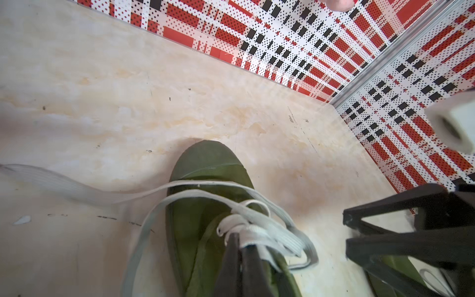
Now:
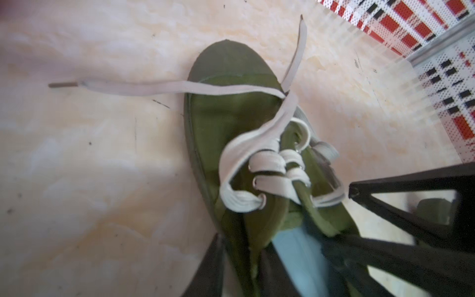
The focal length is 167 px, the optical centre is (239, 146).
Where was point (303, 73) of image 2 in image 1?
[247, 141]
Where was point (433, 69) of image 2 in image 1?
[349, 108]
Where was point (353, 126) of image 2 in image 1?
[296, 177]
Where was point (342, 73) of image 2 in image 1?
[280, 131]
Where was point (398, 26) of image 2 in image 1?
[317, 82]
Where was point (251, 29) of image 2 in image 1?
[197, 113]
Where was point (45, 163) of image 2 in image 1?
out of view
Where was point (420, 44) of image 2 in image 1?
[336, 92]
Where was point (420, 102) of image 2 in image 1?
[346, 136]
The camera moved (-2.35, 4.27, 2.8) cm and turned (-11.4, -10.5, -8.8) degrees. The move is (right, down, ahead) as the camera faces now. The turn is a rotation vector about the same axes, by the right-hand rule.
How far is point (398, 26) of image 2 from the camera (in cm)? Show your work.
Match in image 1: (317, 82)
Lens distortion: small, but non-square pixels can throw off triangulation
Depth by eye ≈ 49.2 cm
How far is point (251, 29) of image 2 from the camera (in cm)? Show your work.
Match in image 1: (197, 113)
Lens distortion: small, but non-square pixels can throw off triangulation
Depth by eye ≈ 22.8 cm
